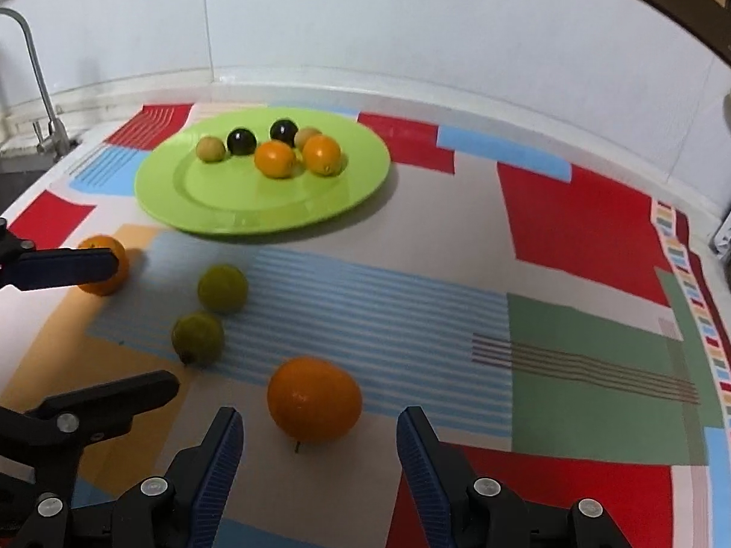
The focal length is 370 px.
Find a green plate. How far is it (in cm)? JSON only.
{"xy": [215, 199], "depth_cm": 27.6}
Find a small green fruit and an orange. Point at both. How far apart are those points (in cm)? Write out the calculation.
Small green fruit: at (222, 288), depth ≈ 19.8 cm
Orange: at (312, 397), depth ≈ 14.3 cm
Offset in the image plane ≈ 6.9 cm
Depth offset = 19.8 - 14.3 = 5.5 cm
Distance = sqrt(offset in the image plane^2 + depth offset^2) = sqrt(6.9^2 + 5.5^2) = 8.8 cm
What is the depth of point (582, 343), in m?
0.20
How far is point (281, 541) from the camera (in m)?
0.14
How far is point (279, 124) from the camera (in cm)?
31.2
